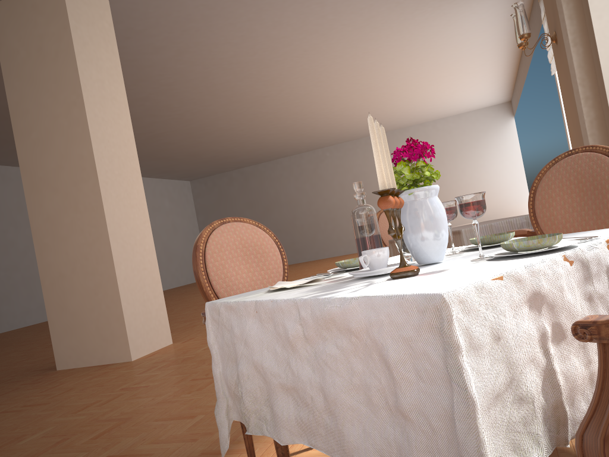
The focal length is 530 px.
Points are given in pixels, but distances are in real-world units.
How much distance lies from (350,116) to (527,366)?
14.6 meters

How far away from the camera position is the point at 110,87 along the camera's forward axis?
17.2 feet

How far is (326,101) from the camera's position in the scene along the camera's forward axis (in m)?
12.8

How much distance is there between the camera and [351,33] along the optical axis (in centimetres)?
870

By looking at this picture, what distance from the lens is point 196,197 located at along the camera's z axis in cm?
2115

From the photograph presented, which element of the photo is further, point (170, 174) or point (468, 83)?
point (170, 174)

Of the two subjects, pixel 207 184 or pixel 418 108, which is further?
pixel 207 184

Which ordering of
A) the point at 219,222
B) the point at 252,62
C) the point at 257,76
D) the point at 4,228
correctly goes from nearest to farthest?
the point at 219,222 < the point at 252,62 < the point at 257,76 < the point at 4,228

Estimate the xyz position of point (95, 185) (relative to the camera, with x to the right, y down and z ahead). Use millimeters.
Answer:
(-1921, -455, 4847)

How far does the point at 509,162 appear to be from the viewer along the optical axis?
17.3m

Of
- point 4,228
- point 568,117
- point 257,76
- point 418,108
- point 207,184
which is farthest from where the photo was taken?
point 207,184

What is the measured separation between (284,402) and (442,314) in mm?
498

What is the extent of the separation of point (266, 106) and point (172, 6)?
562 centimetres

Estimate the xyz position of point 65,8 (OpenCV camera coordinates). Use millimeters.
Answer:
(-2198, -2087, 4854)

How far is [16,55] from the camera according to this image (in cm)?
507

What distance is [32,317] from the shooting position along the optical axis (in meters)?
13.0

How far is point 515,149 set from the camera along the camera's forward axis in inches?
677

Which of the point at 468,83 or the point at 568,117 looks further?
the point at 468,83

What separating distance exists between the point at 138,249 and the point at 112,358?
3.48 feet

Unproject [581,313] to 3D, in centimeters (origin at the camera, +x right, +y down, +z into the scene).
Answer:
(50, 14, 95)

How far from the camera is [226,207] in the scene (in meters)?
20.7

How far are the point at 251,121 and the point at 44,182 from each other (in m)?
8.73

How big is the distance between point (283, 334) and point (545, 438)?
0.51 metres
